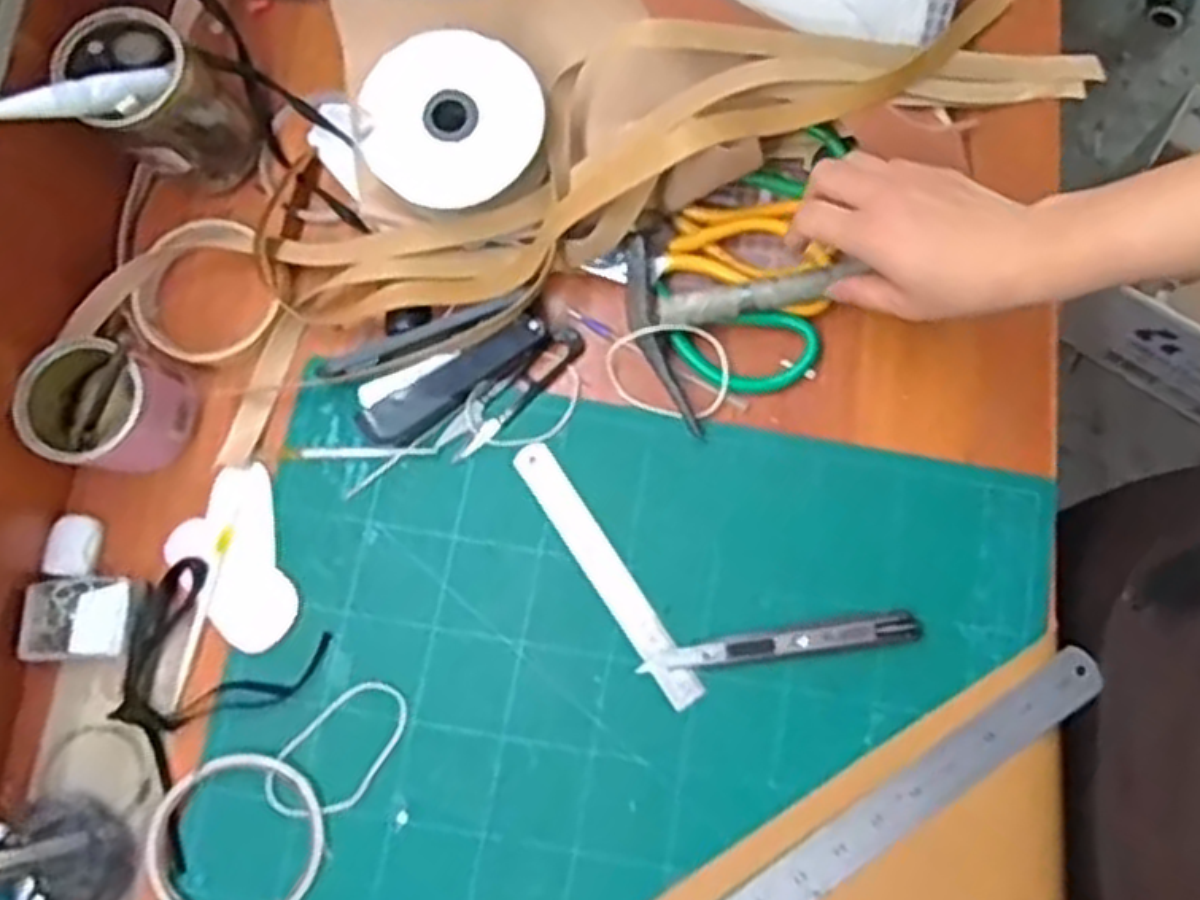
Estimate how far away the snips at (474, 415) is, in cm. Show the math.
Opposite edges: (437, 452), (569, 325)
Actual span across the view: about 10.8 cm
Apparent span = sqrt((569 - 437)^2 + (452 - 325)^2) = 183 px
Focal length: about 1080 px
Distance from the camera = focal length * actual span / apparent span = 1080 * 10.8 / 183 = 63.7 cm
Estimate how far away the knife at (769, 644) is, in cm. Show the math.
Opposite edges: (647, 662), (922, 625)
Actual span across the view: about 15.6 cm
Apparent span = sqrt((922 - 647)^2 + (662 - 625)^2) = 277 px
Distance from the camera = focal length * actual span / apparent span = 1080 * 15.6 / 277 = 60.8 cm
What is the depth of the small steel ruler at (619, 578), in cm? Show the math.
Opposite edges: (524, 447), (690, 706)
Actual span across the view: about 17.6 cm
Apparent span = sqrt((690 - 524)^2 + (706 - 447)^2) = 308 px
Distance from the camera = focal length * actual span / apparent span = 1080 * 17.6 / 308 = 61.7 cm
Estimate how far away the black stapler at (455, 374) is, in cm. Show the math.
Opposite edges: (367, 438), (549, 330)
Actual span across the view: about 12.4 cm
Apparent span = sqrt((549 - 367)^2 + (438 - 330)^2) = 212 px
Distance from the camera = focal length * actual span / apparent span = 1080 * 12.4 / 212 = 63.2 cm
